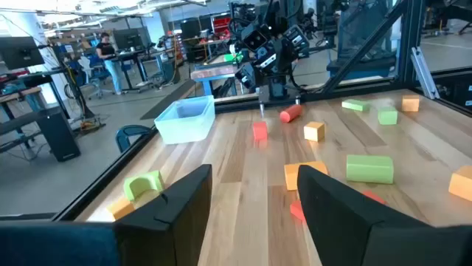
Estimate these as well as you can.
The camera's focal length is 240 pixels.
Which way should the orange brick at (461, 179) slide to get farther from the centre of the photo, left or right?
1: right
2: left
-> 1: right
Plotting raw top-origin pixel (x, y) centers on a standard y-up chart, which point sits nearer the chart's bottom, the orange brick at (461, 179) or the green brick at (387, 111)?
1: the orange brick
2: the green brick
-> 2: the green brick
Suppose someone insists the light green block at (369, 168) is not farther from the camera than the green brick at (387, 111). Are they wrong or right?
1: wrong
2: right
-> 2: right
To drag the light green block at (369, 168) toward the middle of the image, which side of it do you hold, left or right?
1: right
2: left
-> 2: left
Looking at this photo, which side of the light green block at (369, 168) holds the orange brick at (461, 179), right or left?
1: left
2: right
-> 2: right
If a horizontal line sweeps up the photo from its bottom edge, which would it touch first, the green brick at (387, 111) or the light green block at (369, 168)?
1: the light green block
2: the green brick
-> 1: the light green block
